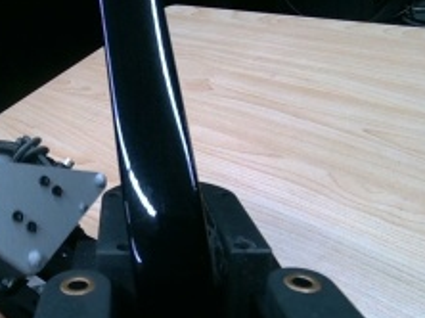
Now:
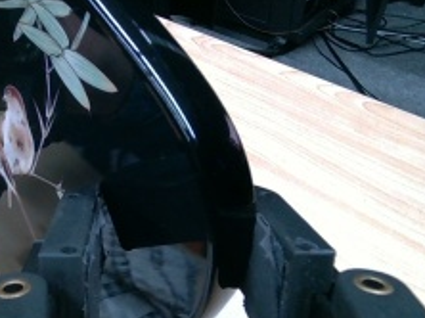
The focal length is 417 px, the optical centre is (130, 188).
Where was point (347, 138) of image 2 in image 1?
[419, 65]
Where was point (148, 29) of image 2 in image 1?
moved
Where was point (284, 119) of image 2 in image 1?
[354, 61]
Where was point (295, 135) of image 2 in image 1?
[366, 71]
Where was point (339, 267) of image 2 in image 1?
[421, 160]
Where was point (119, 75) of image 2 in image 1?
moved
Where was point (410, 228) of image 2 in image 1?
out of view
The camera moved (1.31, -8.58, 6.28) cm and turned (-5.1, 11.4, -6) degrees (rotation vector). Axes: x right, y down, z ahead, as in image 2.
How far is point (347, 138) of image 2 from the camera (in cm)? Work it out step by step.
In image 1: (419, 65)
Lens distortion: small
Without the rotation = (419, 65) rotated by (5.1, -11.4, 6) degrees = (327, 64)
Shift in y = 64 - 138 = -74 px
Pixels from centre = 64 - 188 = -124 px
Depth = (focal length * move down - pixels from centre * move ahead) / shift = (417 * (-8.58) - (-124) * 6.28) / (-74) = (-3577.86 - (-778.72)) / (-74) = -2799.14 / (-74) = 37.8 cm
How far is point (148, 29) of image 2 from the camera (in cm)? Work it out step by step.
In image 1: it moved, so can't triangulate
Estimated depth ≈ 8.6 cm
